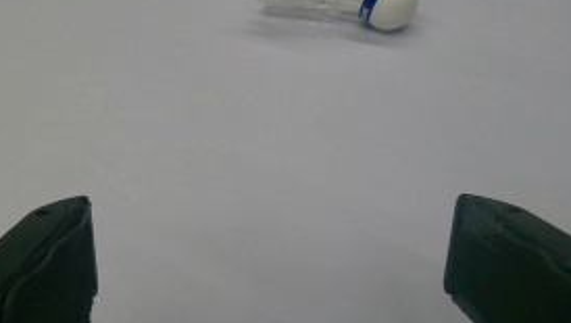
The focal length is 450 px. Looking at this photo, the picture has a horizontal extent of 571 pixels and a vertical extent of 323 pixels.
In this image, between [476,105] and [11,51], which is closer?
[476,105]

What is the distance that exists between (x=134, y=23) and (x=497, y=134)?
0.201m

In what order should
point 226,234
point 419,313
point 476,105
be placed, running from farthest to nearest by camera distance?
point 476,105, point 226,234, point 419,313

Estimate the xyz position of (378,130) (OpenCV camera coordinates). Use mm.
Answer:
(38, -13, 196)

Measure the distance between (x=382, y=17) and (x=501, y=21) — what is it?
6.3cm

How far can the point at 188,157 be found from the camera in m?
0.188

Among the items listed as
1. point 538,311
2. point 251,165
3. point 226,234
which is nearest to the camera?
point 538,311

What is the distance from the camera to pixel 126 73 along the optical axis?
23.0 centimetres

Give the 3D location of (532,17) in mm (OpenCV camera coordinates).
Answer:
(124, -73, 251)

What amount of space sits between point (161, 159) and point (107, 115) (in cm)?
4.4

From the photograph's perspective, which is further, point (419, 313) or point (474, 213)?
point (419, 313)

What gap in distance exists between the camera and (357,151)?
188 millimetres

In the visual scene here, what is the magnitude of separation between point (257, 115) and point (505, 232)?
5.37 inches

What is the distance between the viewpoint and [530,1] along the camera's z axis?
26.1 centimetres

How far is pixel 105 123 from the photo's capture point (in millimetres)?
204

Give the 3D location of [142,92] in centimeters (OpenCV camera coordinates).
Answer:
(-7.0, -3.4, 21.9)

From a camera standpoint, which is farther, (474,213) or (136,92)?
(136,92)

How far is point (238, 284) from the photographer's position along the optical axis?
14.7 cm

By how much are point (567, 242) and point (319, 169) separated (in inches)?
4.31

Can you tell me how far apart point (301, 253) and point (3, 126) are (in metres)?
0.158

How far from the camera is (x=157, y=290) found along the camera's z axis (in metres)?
0.146

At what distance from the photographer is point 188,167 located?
184 millimetres

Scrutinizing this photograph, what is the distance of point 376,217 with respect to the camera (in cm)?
16.5
